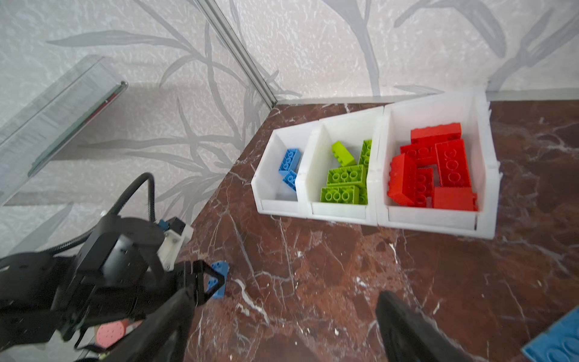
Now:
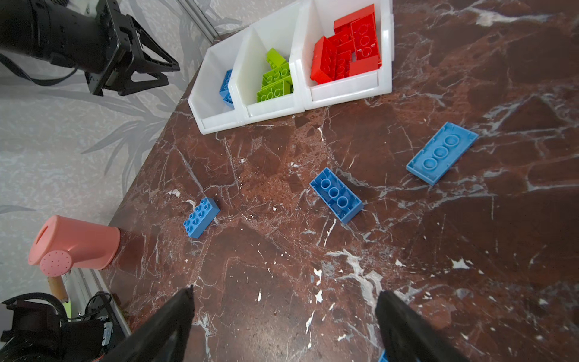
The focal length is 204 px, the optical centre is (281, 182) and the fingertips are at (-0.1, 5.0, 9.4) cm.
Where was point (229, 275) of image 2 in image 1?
out of view
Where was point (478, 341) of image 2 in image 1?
out of view
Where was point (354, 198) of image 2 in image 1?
out of view
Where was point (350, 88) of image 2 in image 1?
[438, 222]
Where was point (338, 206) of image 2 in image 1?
out of view
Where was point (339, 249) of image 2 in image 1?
out of view
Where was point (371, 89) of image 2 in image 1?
[466, 230]
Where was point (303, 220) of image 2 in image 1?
out of view
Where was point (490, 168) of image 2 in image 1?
out of view
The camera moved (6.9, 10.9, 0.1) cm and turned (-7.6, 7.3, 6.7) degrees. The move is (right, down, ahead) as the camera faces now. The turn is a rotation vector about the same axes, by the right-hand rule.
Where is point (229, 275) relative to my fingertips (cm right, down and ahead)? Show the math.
Match in image 1: out of view, so can't triangulate
Depth by eye: about 30.8 cm
Right of the camera: about -7.8 cm
Down from the camera: about 13.1 cm
From the fingertips = (right, down, depth) - fingertips = (-7.8, 13.1, 30.8) - (-0.1, 5.0, 9.4) = (-7.7, 8.1, 21.4) cm
Would the fingertips close on that exact spot? no
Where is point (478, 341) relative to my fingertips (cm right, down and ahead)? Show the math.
Match in image 1: out of view, so can't triangulate
Depth by eye: about 16.8 cm
Right of the camera: about 16.3 cm
Down from the camera: about 12.3 cm
From the fingertips = (right, down, depth) - fingertips = (16.3, 12.3, 16.8) - (-0.1, 5.0, 9.4) = (16.4, 7.3, 7.4) cm
Would the fingertips close on that exact spot? no
